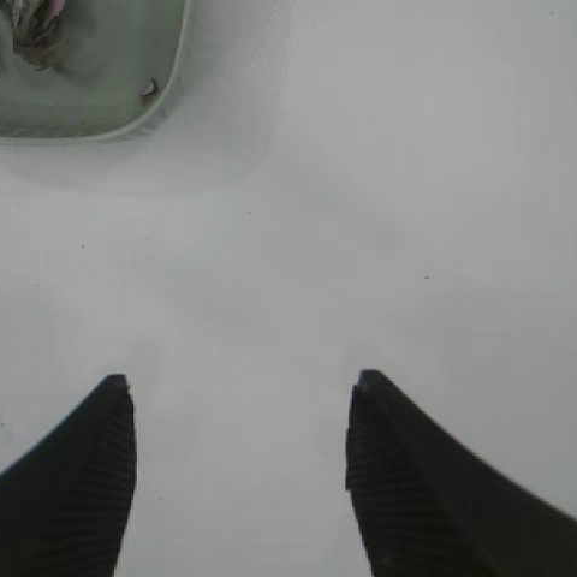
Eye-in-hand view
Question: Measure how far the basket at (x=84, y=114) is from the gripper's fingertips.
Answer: About 22.7 cm straight-line.

